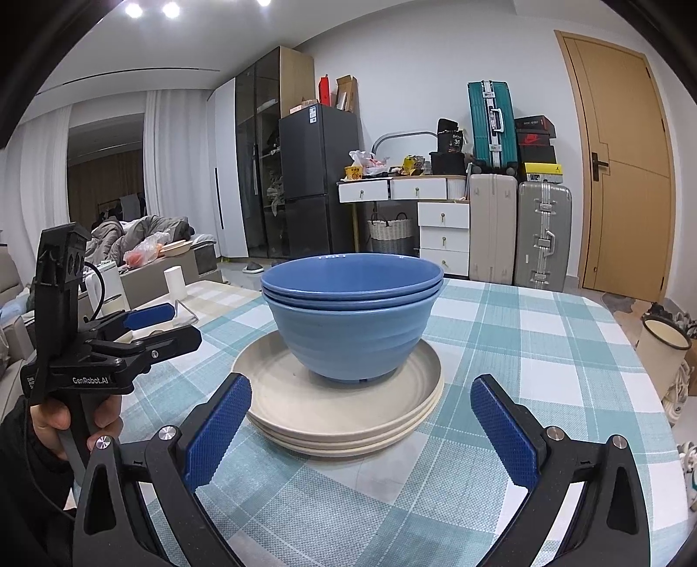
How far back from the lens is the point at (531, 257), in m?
It's about 1.347 metres away.
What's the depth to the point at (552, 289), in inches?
Roughly 52.4 inches.
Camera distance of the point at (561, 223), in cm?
The depth is 116.3 centimetres.
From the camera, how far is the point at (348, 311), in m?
Its depth is about 0.172 metres.
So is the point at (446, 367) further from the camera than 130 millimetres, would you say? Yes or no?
yes
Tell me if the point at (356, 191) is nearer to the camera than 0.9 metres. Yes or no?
no
